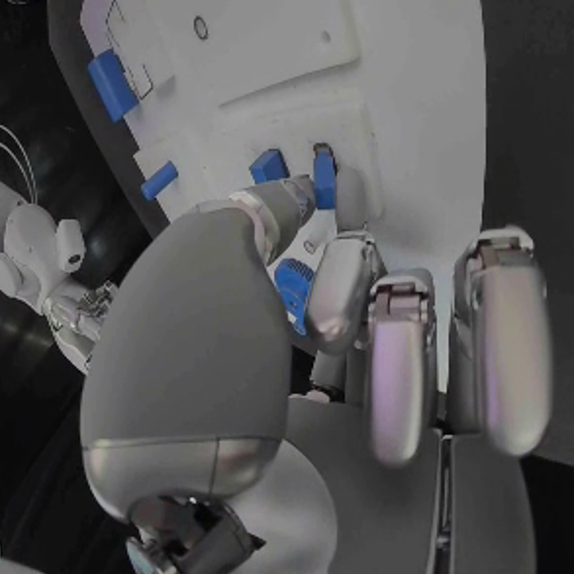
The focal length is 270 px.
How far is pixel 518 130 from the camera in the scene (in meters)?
0.07

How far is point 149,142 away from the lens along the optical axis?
0.27 meters

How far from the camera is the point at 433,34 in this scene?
6.8 centimetres

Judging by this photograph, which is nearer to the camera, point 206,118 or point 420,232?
point 420,232

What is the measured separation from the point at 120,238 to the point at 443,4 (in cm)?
124.5

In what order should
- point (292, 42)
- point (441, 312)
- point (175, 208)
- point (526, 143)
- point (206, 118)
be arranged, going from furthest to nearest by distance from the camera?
point (175, 208)
point (206, 118)
point (441, 312)
point (292, 42)
point (526, 143)

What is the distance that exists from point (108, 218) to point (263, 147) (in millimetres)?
1095

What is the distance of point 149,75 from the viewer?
161mm

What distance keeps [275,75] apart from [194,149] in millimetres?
135

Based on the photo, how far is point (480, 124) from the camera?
0.254ft

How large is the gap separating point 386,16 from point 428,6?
0.02m

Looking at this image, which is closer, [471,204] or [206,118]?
[471,204]

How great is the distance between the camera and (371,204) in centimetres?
13.2

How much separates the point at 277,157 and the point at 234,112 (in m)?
0.05

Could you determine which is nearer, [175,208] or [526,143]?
[526,143]

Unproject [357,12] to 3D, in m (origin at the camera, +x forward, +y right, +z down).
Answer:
(0.079, 0.027, -0.085)

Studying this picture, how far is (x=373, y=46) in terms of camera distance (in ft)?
0.28

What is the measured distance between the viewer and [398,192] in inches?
4.88

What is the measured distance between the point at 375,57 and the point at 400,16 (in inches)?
0.72

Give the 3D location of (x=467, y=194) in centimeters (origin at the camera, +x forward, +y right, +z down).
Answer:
(9.9, 8.0, -3.1)

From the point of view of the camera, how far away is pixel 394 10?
0.232 ft

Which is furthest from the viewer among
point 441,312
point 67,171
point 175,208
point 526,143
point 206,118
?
point 67,171

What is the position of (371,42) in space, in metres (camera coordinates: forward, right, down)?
(0.084, 0.033, -0.077)
